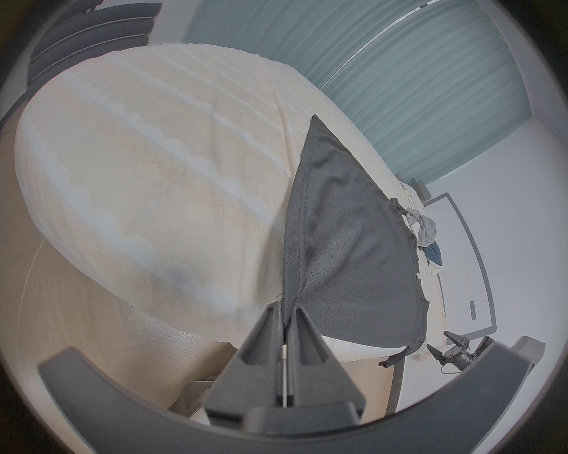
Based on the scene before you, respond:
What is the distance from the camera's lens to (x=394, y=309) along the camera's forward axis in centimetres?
22.3

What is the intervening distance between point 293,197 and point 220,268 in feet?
0.318

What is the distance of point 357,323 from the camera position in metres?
0.152

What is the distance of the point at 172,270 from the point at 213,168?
85mm

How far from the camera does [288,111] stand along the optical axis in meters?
0.278

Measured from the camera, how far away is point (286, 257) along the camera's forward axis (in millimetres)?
118

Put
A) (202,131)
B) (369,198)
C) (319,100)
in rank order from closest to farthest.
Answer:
(202,131) → (369,198) → (319,100)

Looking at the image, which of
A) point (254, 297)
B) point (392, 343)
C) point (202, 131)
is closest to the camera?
point (254, 297)

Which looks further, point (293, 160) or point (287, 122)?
point (287, 122)

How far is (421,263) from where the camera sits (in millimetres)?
571

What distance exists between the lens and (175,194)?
91 mm

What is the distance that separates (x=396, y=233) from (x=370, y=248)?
21.4 centimetres

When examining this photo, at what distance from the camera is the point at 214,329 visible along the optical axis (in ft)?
0.306

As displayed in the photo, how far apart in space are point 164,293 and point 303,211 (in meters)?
0.132

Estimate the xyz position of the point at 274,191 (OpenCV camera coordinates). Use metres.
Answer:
(-0.009, -0.035, 0.150)

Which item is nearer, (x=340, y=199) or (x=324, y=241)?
(x=324, y=241)

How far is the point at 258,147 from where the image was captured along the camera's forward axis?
6.50 inches

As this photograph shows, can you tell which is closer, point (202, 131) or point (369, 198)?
point (202, 131)

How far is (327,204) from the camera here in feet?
0.618

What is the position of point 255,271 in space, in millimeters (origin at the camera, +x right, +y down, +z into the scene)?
(-20, 32, 108)

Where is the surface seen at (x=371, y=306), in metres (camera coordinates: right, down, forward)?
(0.122, 0.111, 0.180)

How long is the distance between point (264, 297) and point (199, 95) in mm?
242

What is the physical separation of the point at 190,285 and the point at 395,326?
0.321 m
